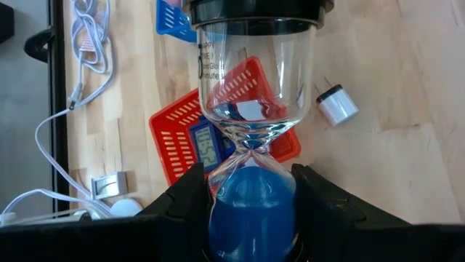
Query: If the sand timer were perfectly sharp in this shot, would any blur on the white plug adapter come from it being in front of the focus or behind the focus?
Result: behind the focus
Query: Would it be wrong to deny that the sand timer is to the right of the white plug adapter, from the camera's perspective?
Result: no
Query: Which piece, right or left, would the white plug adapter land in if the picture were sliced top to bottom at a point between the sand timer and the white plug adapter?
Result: right
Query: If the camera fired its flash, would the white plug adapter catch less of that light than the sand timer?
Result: yes
